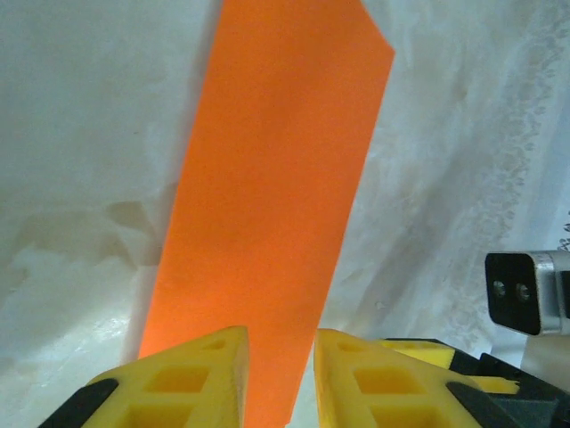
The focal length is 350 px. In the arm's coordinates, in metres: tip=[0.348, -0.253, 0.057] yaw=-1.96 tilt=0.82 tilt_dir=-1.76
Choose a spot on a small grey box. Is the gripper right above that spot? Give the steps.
Small grey box: at (525, 303)
Spot straight below the gripper: (197, 292)
Gap right in the picture ≈ 0.144 m
Gap up in the picture ≈ -0.036 m
Picture right, in the arm's axes = (cos(yaw), sin(yaw)) = (cos(-1.96), sin(-1.96)) = (-0.379, -0.925)
Picture up, in the arm's axes = (-sin(yaw), cos(yaw)) = (0.925, -0.379)
Move = gap right * picture right + gap up * picture up = 0.144 * (-0.379, -0.925) + (-0.036) * (0.925, -0.379) = (-0.088, -0.120) m
Target = tip + move = (0.348, -0.253) + (-0.088, -0.120) = (0.260, -0.373) m
Distance to move = sqrt((-0.088)^2 + (-0.120)^2) = 0.149 m
Lined up (within 0.02 m)? 0.149 >= 0.02, so no
